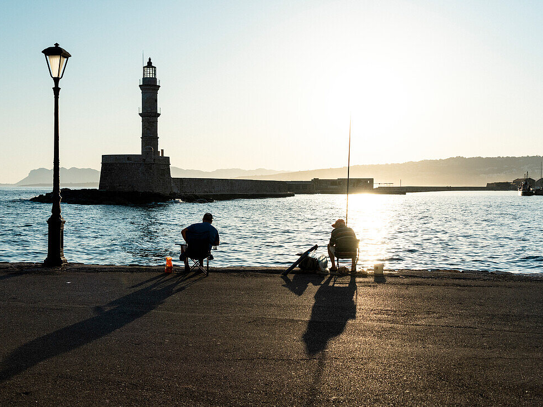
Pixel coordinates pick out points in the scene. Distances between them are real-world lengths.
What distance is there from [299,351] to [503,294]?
4051mm

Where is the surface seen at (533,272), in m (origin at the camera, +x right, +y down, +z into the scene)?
(8.57, 2.26, 15.86)

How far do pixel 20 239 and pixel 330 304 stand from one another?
77.4 feet

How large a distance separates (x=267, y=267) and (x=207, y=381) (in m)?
5.70

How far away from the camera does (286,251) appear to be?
2078cm

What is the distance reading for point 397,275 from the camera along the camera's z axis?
8946mm

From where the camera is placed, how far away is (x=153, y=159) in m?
63.1

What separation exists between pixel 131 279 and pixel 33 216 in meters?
42.1

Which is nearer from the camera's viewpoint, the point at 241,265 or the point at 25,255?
the point at 241,265

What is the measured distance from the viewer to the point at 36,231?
30.2 meters

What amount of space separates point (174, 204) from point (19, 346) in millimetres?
61304

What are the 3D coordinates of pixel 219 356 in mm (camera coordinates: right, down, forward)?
(-496, 1472, 4658)

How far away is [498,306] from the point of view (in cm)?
657

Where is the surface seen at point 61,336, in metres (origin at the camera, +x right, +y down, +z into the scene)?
(-2.27, 1.44, 5.25)

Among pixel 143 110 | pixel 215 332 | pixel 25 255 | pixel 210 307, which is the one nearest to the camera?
pixel 215 332

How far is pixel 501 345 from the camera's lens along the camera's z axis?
4985 millimetres

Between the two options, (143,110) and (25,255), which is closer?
(25,255)

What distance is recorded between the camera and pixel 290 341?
513 cm

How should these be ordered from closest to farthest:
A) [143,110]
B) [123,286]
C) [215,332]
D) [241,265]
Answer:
[215,332] < [123,286] < [241,265] < [143,110]

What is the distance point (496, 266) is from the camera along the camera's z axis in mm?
16946

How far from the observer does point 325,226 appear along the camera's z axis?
3736 cm

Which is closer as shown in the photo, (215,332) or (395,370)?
(395,370)

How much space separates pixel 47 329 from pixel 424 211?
216 feet
